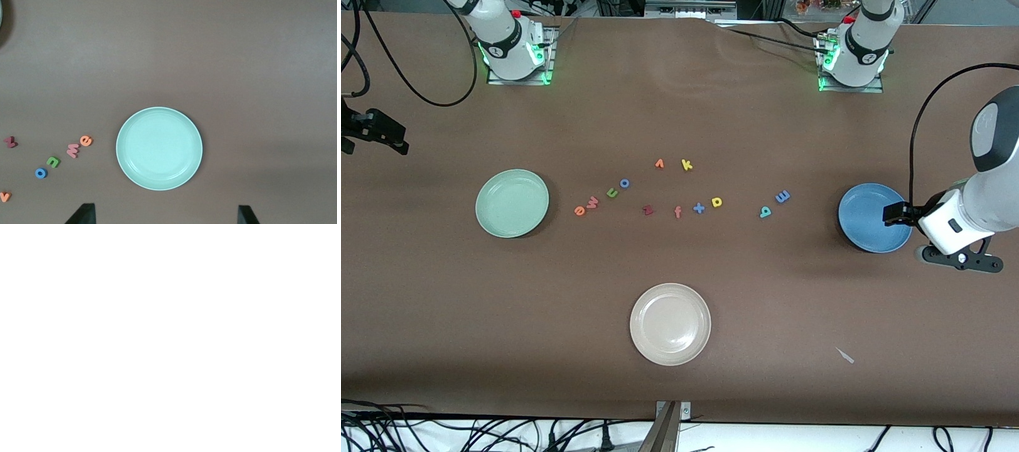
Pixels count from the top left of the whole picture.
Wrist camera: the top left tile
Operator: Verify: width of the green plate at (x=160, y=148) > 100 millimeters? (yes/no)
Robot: yes
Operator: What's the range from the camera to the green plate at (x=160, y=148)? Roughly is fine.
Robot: 577 millimeters
